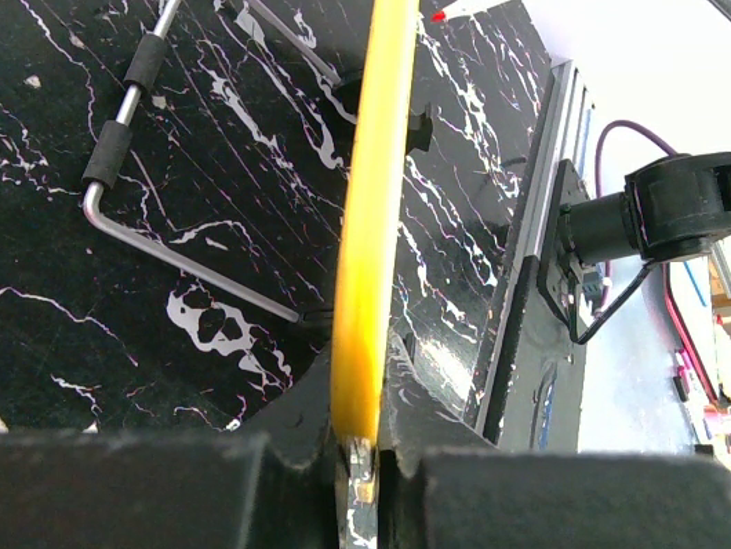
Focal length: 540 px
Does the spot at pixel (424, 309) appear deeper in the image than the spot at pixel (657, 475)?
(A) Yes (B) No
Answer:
(A) Yes
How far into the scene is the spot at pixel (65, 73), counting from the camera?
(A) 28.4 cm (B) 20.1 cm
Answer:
(B) 20.1 cm
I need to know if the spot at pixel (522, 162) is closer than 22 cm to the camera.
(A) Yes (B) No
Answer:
(B) No
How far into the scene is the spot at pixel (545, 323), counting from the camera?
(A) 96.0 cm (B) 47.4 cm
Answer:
(B) 47.4 cm
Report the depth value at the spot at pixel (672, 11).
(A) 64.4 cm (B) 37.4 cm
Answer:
(A) 64.4 cm
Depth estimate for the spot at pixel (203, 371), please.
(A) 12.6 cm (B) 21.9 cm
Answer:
(B) 21.9 cm
